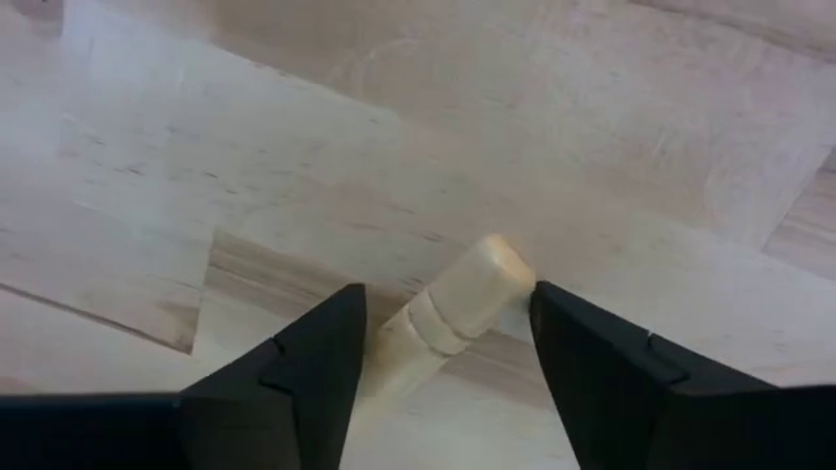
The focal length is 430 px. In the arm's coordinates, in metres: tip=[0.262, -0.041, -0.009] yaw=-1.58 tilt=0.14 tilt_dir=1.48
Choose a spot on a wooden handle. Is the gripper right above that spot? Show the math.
Wooden handle: at (451, 312)
Where the gripper would land: (457, 304)
Offset right in the picture ≈ -0.002 m
Offset up in the picture ≈ 0.002 m
Picture right, in the arm's axes = (cos(yaw), sin(yaw)) = (cos(-1.58), sin(-1.58)) = (-0.009, -1.000)
Picture up, in the arm's axes = (-sin(yaw), cos(yaw)) = (1.000, -0.009)
Move = offset right × picture right + offset up × picture up = -0.002 × (-0.009, -1.000) + 0.002 × (1.000, -0.009) = (0.002, 0.002) m
Goal = tip + move = (0.262, -0.041) + (0.002, 0.002) = (0.264, -0.039) m
Distance to move = √(0.002² + 0.002²) = 0.003 m
Lined up (within 0.02 m)? 0.003 < 0.02, so yes
